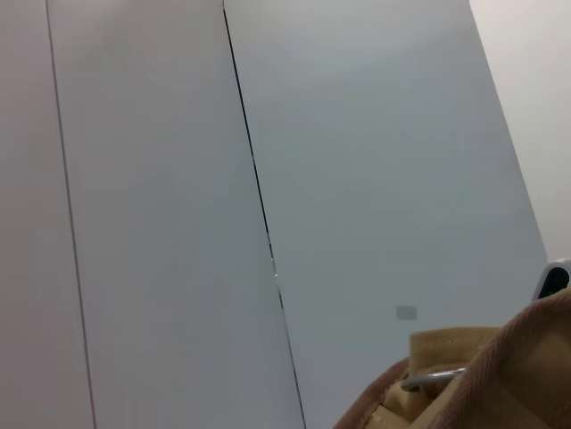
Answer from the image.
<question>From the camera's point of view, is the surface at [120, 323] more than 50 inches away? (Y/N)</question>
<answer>N.</answer>
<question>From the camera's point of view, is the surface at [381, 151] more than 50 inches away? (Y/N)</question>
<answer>N.</answer>
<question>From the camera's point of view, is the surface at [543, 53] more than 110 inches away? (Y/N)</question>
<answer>N.</answer>
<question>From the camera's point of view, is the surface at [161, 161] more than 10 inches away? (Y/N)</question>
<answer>Y.</answer>
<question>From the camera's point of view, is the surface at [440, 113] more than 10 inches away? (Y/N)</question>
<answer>Y.</answer>
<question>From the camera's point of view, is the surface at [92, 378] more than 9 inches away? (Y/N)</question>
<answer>Y.</answer>
